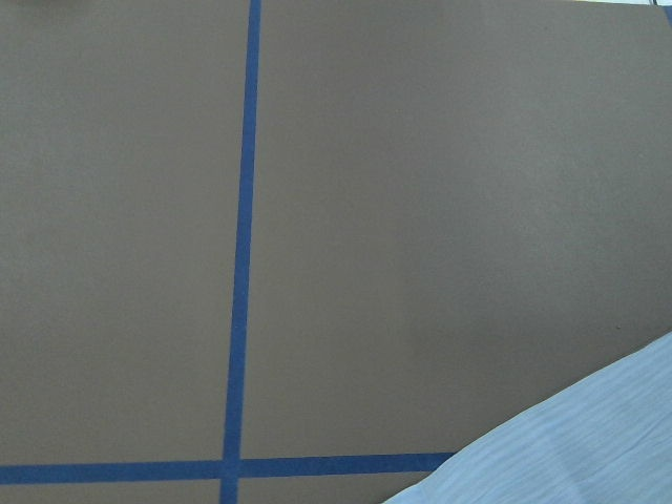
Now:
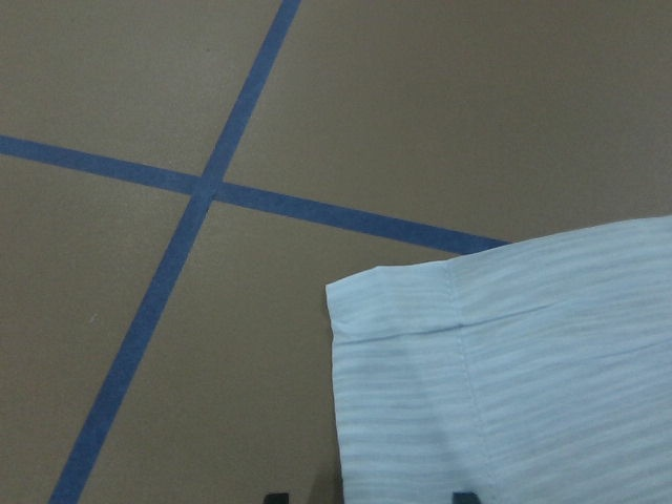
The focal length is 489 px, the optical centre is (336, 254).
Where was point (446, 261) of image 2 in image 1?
[420, 484]
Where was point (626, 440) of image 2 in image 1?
out of view
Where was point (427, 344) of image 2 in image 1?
out of view
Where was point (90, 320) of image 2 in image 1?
out of view
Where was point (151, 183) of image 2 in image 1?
[183, 476]
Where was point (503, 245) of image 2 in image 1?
[450, 457]
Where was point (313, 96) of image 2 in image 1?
[286, 361]
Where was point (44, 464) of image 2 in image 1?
out of view
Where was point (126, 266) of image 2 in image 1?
out of view
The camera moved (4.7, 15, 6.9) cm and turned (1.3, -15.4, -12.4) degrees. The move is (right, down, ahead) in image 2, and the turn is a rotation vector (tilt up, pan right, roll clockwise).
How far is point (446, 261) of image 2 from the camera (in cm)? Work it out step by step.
Match in image 1: (420, 484)
Lens distortion: small
Corrected for the turn = (420, 484) rotated by (-1.3, 15.4, 12.4) degrees = (507, 544)
Parallax in y = 544 - 261 = 283 px
Pixels from centre = 544 - 254 = 290 px
Depth = (focal length * move down - pixels from centre * move ahead) / parallax = (489 * 15 - 290 * 6.9) / 283 = (7335 - 2001) / 283 = 5334 / 283 = 18.8 cm
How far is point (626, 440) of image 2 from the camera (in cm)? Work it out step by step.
Match in image 1: out of view, so can't triangulate
Depth by eye ~ 15.8 cm
